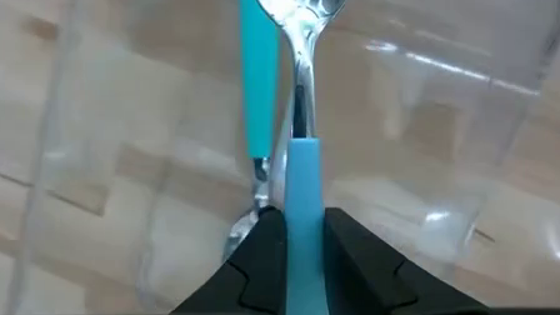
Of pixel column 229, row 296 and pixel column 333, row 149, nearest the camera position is pixel column 229, row 296.
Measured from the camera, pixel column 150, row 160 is 20.5 cm away.
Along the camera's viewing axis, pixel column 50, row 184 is 21.4 cm out.
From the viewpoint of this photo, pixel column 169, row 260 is 21.3 cm away.
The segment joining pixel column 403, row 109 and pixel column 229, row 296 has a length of 14.4 cm.
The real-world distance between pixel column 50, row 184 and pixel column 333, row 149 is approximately 15.0 cm.
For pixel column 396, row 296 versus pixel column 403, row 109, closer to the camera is pixel column 396, row 296.
